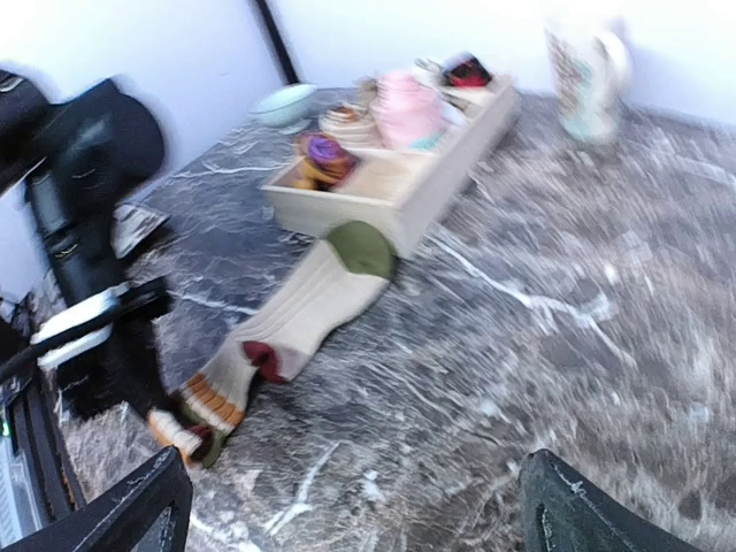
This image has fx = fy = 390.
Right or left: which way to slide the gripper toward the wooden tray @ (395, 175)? Right
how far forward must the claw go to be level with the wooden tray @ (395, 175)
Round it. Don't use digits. Thirty-one centimetres
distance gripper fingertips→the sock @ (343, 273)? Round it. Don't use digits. Twenty-four centimetres
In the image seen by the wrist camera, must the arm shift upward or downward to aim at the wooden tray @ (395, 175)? Up
